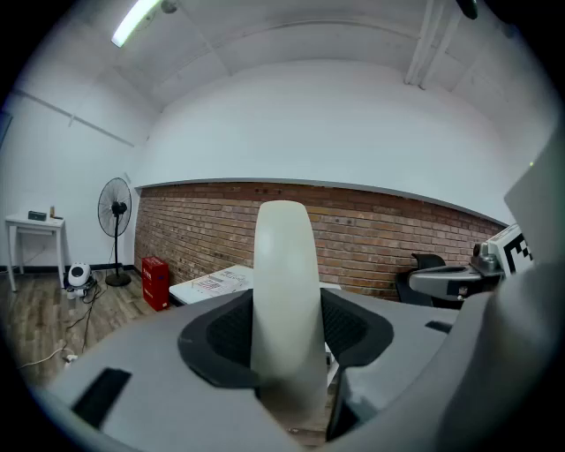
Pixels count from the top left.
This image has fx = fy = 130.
### whats closer to the camera point (198, 122) or point (300, 346)
point (300, 346)

### whats closer to the camera point (278, 278) or point (299, 178)
point (278, 278)

### whats closer to the camera point (399, 190) or point (230, 335)
point (230, 335)

